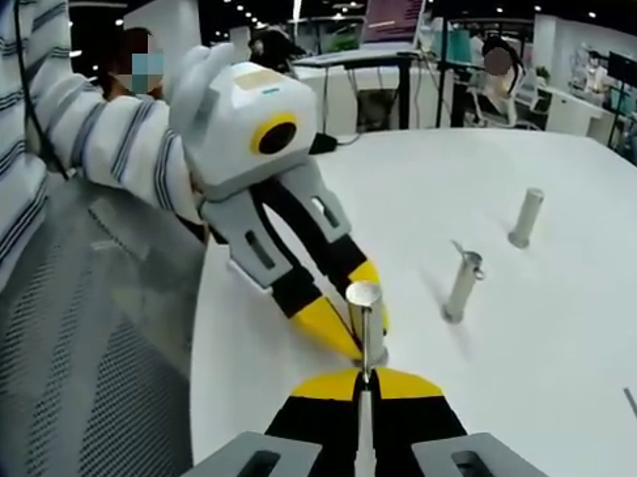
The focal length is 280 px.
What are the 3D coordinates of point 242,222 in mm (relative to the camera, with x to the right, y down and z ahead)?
(-44, -9, 155)

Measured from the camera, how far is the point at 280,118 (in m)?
0.116

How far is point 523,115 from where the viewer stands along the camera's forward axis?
2.518m

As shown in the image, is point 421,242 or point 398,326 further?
point 421,242

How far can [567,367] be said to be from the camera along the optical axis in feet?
0.424

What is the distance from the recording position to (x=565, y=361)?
13.4 centimetres

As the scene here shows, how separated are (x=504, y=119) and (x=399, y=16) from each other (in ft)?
5.812

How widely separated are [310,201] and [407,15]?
658 millimetres

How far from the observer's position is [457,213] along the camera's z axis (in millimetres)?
297

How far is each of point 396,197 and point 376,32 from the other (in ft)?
2.163

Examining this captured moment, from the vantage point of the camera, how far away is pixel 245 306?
230 millimetres

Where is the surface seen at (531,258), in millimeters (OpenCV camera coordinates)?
(218, 19, 224)

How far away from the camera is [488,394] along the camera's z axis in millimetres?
137

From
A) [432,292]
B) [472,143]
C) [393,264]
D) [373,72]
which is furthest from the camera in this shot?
[373,72]

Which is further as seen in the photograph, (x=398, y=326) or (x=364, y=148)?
(x=364, y=148)

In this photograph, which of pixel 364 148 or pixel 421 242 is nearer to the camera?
pixel 421 242

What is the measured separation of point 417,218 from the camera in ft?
0.970

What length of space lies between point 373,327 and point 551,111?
3.601 metres

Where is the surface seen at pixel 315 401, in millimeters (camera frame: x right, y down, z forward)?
(-3, 55, 82)

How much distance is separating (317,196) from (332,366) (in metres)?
0.116

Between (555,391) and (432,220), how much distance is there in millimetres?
219

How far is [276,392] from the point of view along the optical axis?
166mm

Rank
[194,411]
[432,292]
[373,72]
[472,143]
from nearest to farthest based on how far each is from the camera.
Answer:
1. [194,411]
2. [432,292]
3. [472,143]
4. [373,72]
